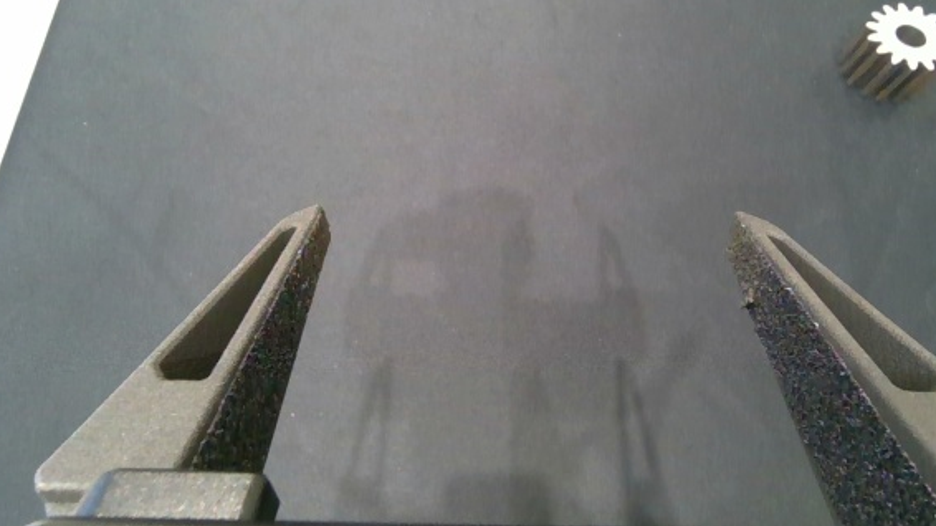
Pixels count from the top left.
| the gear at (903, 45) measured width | 3.7 cm |
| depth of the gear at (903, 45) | 26.3 cm |
